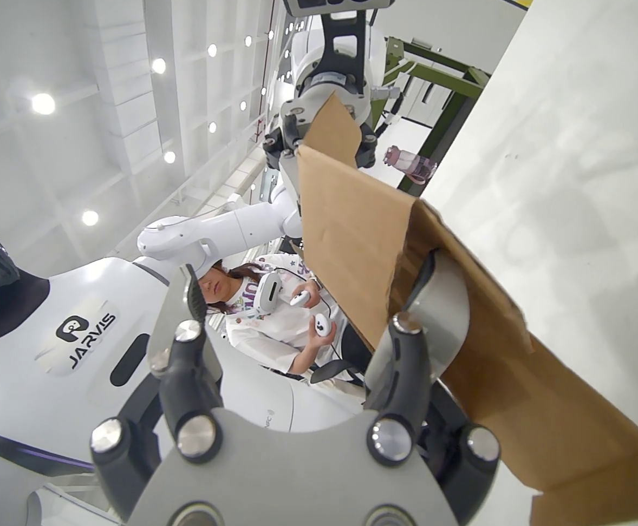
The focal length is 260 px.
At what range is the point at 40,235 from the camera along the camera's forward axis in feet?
10.39

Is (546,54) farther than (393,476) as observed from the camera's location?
Yes

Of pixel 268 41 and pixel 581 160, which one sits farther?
pixel 268 41

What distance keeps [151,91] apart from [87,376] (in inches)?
213.69

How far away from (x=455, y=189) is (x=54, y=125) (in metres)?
5.01

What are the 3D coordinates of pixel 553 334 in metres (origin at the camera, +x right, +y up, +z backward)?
(0.203, -0.061, -0.218)

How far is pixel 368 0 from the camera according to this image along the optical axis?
0.456 ft

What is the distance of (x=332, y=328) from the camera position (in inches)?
34.79

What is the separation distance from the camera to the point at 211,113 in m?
4.96

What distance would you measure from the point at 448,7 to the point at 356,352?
1481mm

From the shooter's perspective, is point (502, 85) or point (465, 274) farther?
point (502, 85)

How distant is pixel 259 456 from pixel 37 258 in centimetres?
508.4

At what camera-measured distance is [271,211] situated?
0.51m

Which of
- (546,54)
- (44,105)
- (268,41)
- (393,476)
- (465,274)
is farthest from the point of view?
(268,41)

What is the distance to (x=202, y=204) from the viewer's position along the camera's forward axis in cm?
557.7

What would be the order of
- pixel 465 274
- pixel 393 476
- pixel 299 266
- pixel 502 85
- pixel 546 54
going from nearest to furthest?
pixel 393 476
pixel 465 274
pixel 546 54
pixel 502 85
pixel 299 266

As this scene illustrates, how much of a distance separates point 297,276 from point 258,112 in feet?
21.90

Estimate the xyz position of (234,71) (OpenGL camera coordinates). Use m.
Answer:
(-1.744, 4.001, -5.029)

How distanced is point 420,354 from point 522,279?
0.26 m

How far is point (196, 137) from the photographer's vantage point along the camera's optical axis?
16.161ft

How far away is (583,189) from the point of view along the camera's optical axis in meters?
0.22

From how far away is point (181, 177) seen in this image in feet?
16.38

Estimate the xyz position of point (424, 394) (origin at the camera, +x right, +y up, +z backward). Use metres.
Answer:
(0.029, -0.035, -0.070)
